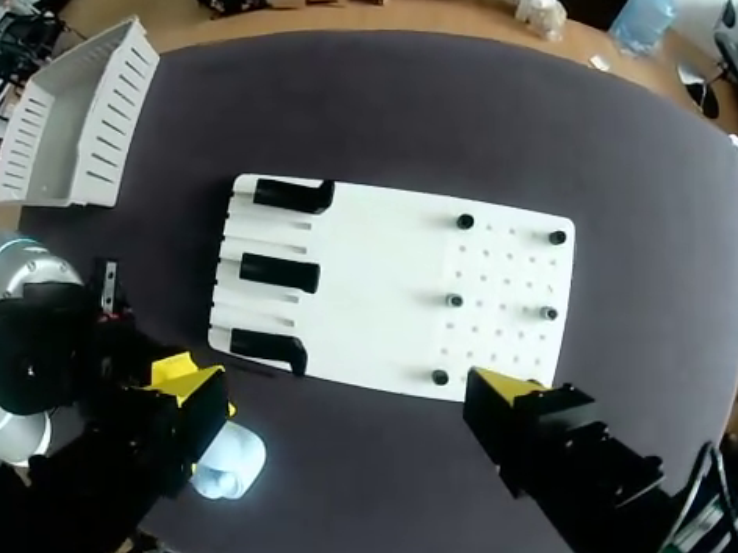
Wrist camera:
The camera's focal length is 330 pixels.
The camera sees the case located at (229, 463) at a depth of 11 centimeters.
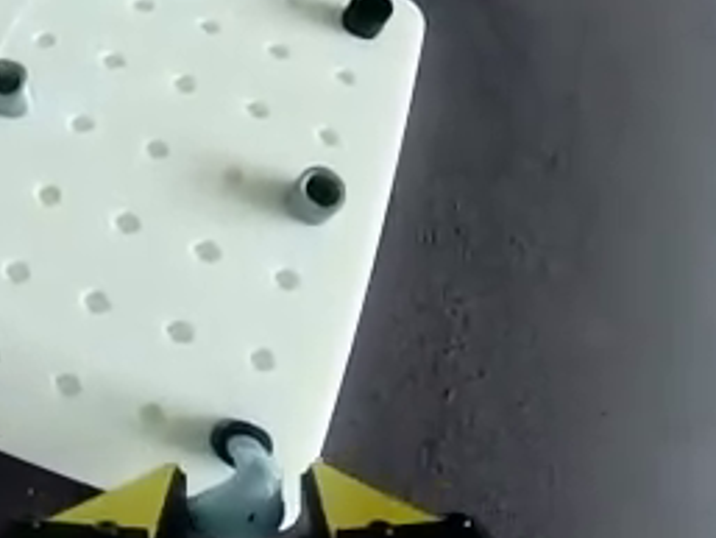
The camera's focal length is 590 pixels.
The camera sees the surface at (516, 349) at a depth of 17 centimeters.
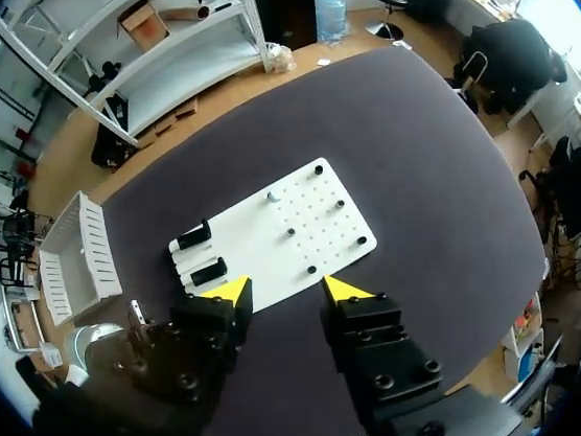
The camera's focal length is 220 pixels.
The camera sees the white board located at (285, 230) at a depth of 32 centimeters.
